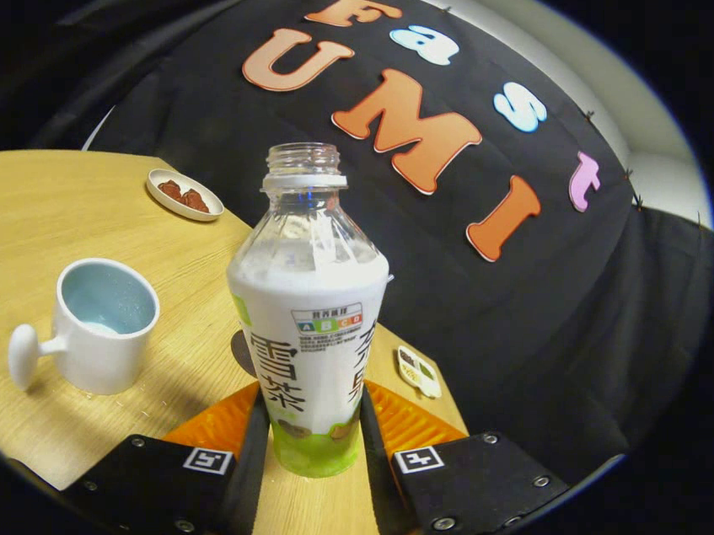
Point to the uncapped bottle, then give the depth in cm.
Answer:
[308,319], 7.9 cm

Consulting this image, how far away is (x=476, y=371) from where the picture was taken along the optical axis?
0.850 m

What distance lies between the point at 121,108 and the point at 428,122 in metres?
1.088

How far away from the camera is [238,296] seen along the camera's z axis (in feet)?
0.272

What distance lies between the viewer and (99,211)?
0.942ft

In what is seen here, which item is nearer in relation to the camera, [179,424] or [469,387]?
[179,424]

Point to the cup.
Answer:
[101,323]

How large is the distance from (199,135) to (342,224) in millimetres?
866

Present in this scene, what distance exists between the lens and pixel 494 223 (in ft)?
2.391

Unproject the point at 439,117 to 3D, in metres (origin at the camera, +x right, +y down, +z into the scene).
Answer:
(0.252, -0.481, 0.651)

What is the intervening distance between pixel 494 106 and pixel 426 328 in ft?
2.741

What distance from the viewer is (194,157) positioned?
67.9 cm

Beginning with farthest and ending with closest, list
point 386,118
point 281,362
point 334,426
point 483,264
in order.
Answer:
point 483,264, point 386,118, point 334,426, point 281,362

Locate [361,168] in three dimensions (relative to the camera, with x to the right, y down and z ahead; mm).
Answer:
(18, -299, 686)

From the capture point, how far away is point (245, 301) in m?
0.081

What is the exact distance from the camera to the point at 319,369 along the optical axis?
0.090 meters

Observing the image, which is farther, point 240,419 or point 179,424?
point 179,424

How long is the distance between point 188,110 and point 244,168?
34.8 centimetres

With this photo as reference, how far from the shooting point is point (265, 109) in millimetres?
646
